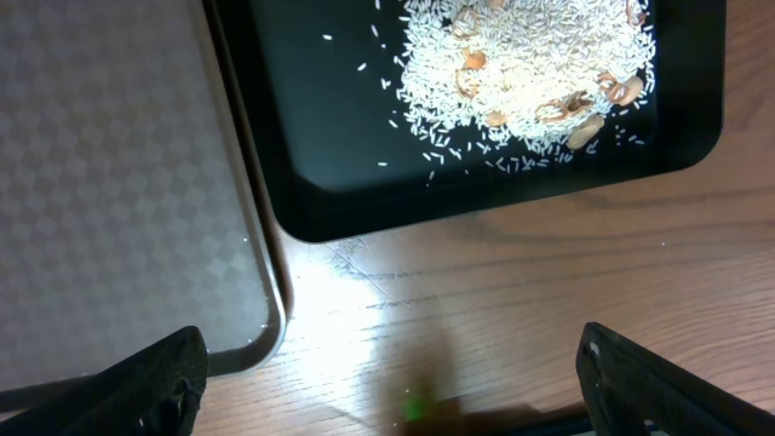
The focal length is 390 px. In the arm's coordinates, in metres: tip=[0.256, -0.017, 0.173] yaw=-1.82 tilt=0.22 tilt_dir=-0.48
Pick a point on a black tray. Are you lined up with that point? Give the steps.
Black tray: pixel (316, 107)
Going straight down, the gripper lands at: (372, 211)
Offset right in the picture ~ -0.036 m
Offset up in the picture ~ 0.068 m
Picture right, in the arm's axes = (cos(yaw), sin(yaw)) = (cos(-1.82), sin(-1.82)) = (-0.247, -0.969)
Picture up, in the arm's axes = (-sin(yaw), cos(yaw)) = (0.969, -0.247)
Move = offset right * picture right + offset up * picture up = -0.036 * (-0.247, -0.969) + 0.068 * (0.969, -0.247) = (0.075, 0.018) m
Target = tip + move = (0.256, -0.017) + (0.075, 0.018) = (0.331, 0.001) m
Distance to move = sqrt(0.075**2 + 0.018**2) = 0.077 m
Lined up (within 0.02 m)? 0.077 >= 0.02, so no
